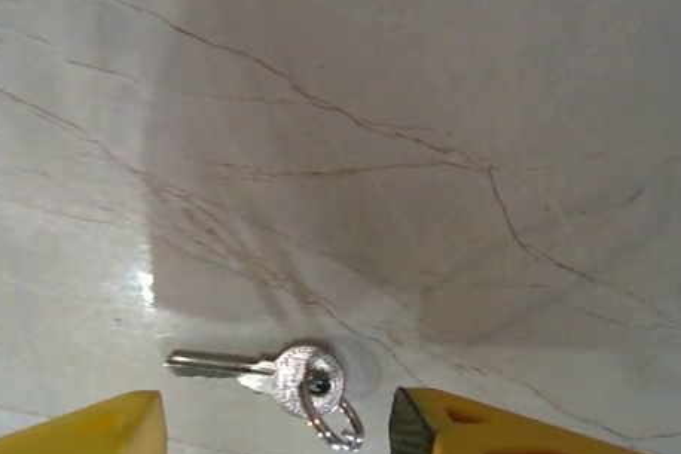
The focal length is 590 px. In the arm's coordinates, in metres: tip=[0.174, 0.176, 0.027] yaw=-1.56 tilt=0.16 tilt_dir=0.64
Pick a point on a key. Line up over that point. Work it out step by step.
Key: pixel (269, 372)
Spot straight below the gripper: (287, 353)
Error right in the picture: about -0.004 m
Error up in the picture: about -0.005 m
Picture right, in the arm's axes = (cos(yaw), sin(yaw)) = (cos(-1.56), sin(-1.56)) = (0.011, -1.000)
Picture up, in the arm's axes = (-sin(yaw), cos(yaw)) = (1.000, 0.011)
Move = error right * picture right + error up * picture up = -0.004 * (0.011, -1.000) + (-0.005) * (1.000, 0.011) = (-0.005, 0.004) m
New position = tip + move = (0.174, 0.176) + (-0.005, 0.004) = (0.169, 0.180) m
Length of the move = sqrt((-0.005)^2 + 0.004^2) = 0.006 m
Already lined up (within 0.02 m)? 0.006 < 0.02, so yes
